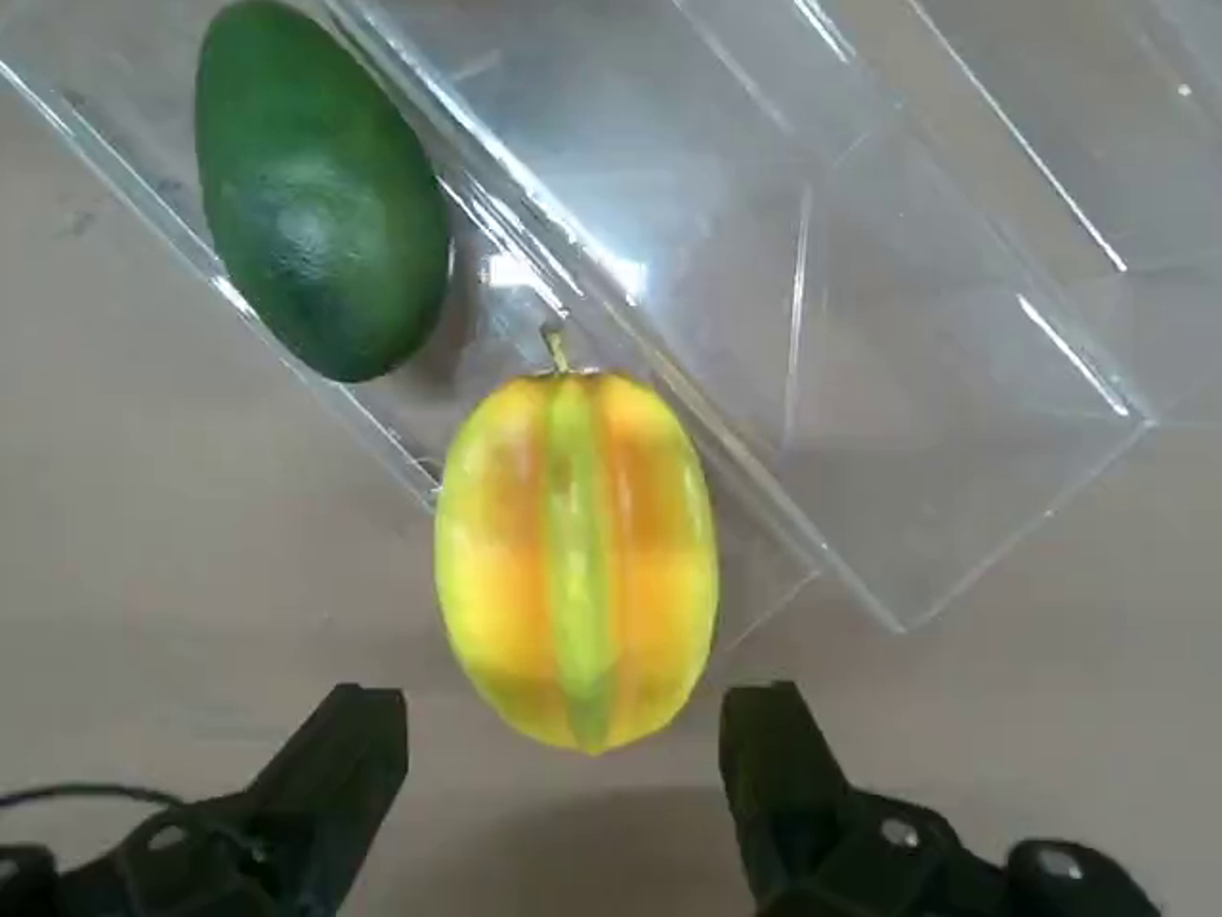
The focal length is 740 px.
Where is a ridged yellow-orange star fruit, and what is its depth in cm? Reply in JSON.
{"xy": [575, 558], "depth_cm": 17.0}
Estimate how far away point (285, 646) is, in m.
0.269
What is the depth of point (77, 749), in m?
0.273
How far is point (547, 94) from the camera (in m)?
0.242
